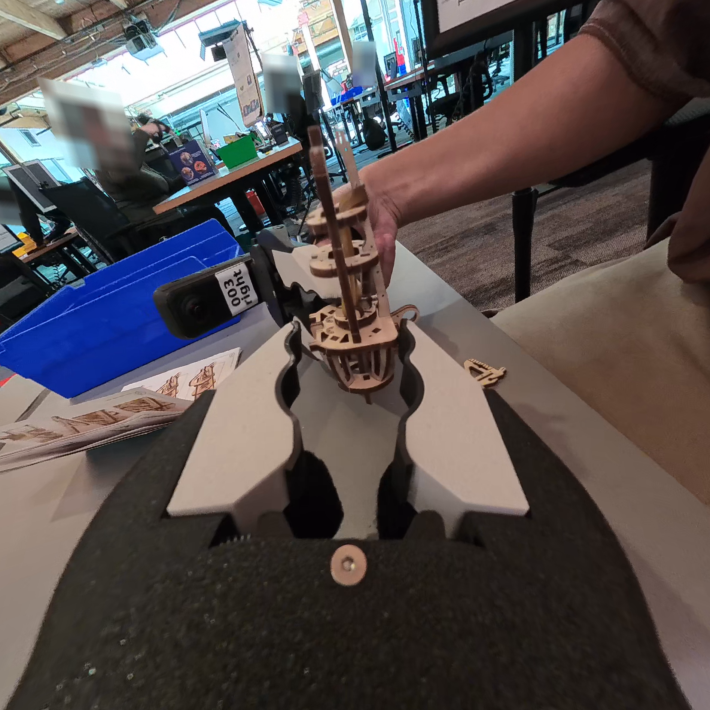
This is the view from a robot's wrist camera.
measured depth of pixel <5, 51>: 4.691 meters
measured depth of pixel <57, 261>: 3.866 meters
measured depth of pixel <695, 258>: 0.221 meters
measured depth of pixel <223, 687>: 0.038 meters
